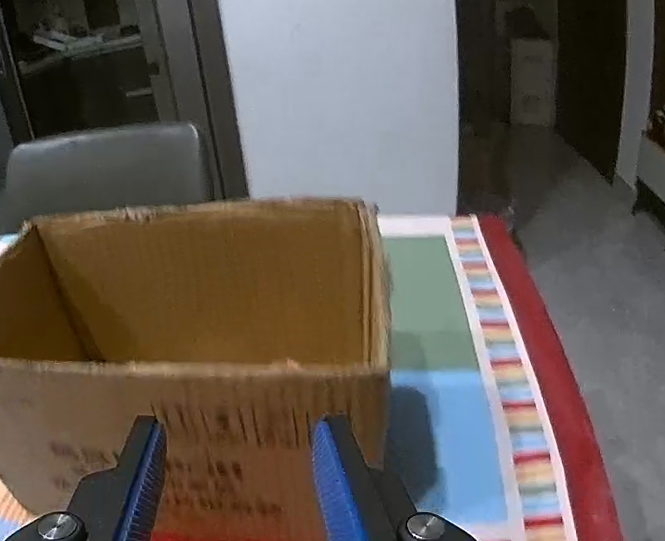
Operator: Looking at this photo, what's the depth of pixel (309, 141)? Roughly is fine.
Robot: 136 centimetres.
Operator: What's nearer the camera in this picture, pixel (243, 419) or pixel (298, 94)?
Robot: Pixel (243, 419).
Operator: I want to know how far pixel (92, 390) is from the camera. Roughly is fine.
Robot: 19 centimetres.
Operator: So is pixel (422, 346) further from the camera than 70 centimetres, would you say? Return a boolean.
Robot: False
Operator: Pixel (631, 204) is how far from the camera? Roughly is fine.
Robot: 222 centimetres.
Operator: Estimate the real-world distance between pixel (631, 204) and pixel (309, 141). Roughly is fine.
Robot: 177 centimetres.
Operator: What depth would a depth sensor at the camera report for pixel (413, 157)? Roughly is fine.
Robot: 137 centimetres.
